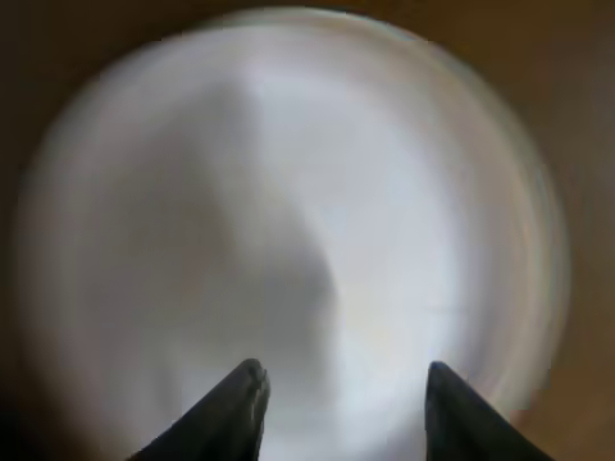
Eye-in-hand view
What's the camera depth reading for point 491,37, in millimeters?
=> 133
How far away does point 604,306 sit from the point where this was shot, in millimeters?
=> 139
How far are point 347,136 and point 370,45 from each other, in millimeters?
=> 33
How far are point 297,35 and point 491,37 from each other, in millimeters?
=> 68
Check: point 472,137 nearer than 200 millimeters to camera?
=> yes
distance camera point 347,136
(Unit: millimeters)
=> 158
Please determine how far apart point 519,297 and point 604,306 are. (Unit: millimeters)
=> 30
